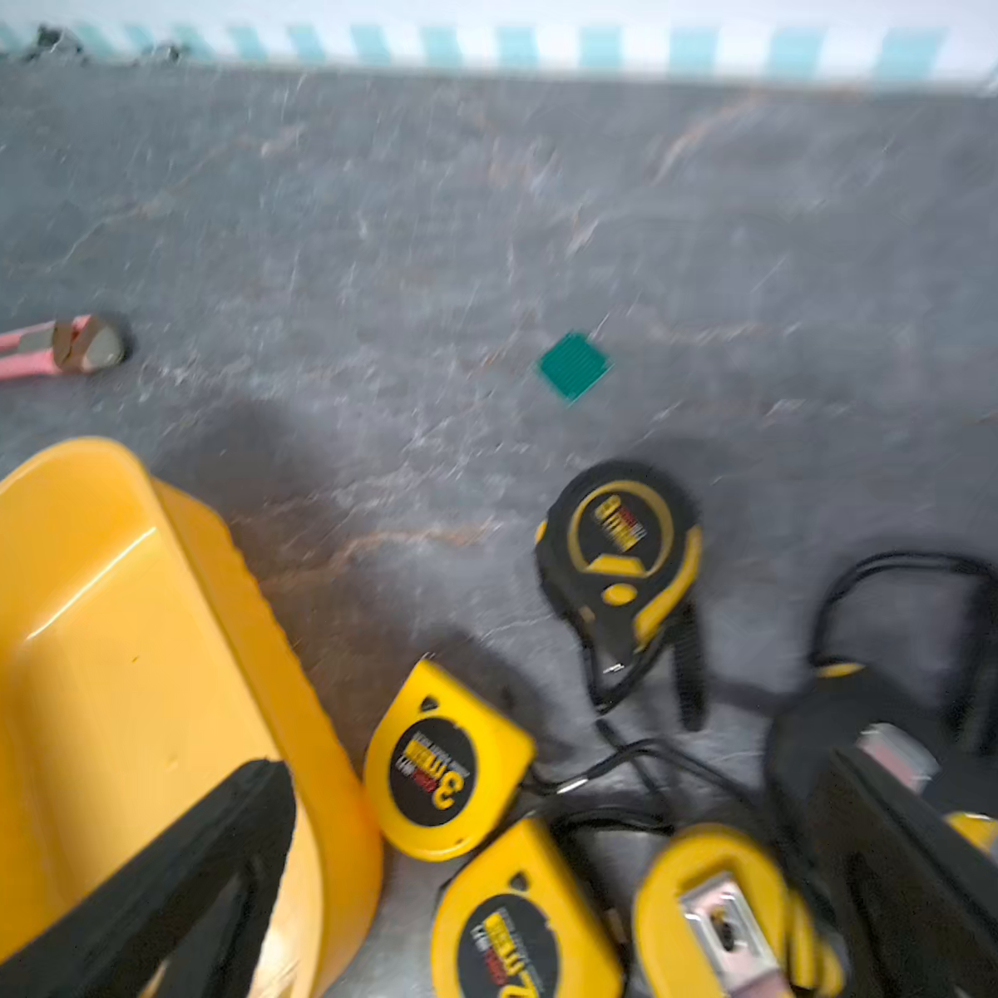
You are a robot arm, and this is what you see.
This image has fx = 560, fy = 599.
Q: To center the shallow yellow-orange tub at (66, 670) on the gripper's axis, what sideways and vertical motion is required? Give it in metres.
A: It's 0.248 metres to the left and 0.119 metres down in the gripper's frame.
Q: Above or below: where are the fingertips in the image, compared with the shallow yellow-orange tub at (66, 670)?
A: In the image, the fingertips are below the shallow yellow-orange tub at (66, 670).
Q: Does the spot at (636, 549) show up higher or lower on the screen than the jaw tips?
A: In the camera image, the spot at (636, 549) appears higher than the jaw tips.
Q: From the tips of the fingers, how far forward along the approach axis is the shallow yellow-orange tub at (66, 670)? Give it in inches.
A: 5.9 inches.
